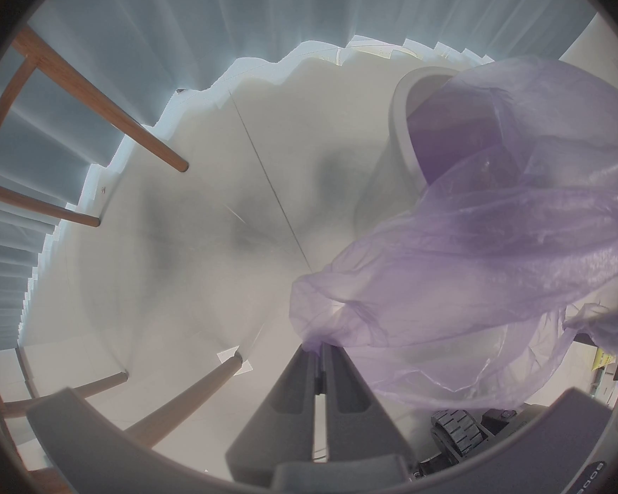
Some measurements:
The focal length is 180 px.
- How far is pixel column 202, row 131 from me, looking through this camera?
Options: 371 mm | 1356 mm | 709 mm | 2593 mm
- 371 mm
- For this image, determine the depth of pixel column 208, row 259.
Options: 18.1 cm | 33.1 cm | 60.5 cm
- 33.1 cm
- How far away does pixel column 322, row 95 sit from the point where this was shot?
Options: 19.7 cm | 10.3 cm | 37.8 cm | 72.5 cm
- 37.8 cm
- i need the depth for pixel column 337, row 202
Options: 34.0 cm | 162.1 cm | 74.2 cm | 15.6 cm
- 34.0 cm
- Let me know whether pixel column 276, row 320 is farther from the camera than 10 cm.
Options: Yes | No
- Yes
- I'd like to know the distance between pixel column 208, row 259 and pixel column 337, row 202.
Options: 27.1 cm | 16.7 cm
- 27.1 cm
